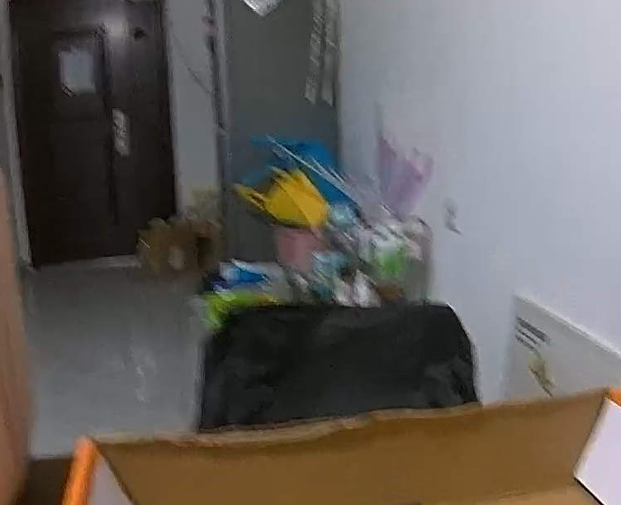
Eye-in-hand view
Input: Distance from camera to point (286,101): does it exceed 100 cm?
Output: yes
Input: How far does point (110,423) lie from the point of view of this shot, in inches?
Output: It's about 81.4 in away.
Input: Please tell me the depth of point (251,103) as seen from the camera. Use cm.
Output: About 276.3 cm.
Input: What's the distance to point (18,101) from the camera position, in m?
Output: About 4.059 m.
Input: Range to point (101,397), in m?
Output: Roughly 2.254 m.
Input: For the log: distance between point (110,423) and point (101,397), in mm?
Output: Roughly 216 mm.
